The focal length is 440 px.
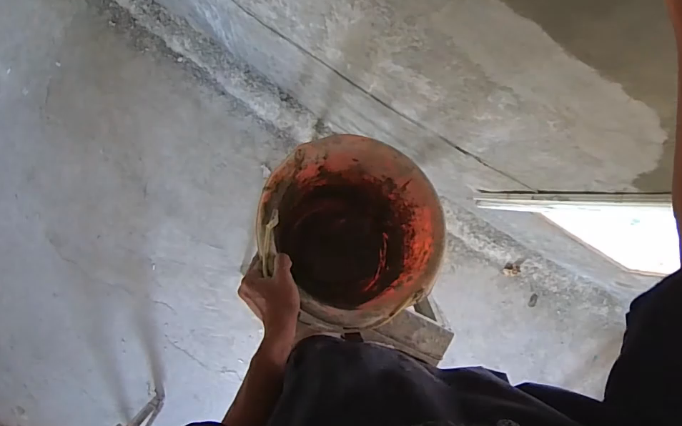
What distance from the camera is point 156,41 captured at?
8.160 ft

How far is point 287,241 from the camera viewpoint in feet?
2.700

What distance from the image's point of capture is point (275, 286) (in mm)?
583

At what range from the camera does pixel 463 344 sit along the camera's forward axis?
9.198ft

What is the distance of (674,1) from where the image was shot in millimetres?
265

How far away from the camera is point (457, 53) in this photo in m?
0.951

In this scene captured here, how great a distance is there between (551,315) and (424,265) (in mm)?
2636

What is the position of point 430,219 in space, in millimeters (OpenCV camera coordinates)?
(145, 11, 711)

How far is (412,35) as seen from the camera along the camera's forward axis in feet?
3.247

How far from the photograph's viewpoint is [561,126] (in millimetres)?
965

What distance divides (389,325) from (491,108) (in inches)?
25.53

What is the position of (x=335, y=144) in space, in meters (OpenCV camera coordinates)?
(-0.010, -0.105, 0.683)

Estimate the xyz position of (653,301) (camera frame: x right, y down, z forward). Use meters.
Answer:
(0.282, 0.097, 0.332)

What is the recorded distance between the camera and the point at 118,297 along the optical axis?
250.9cm
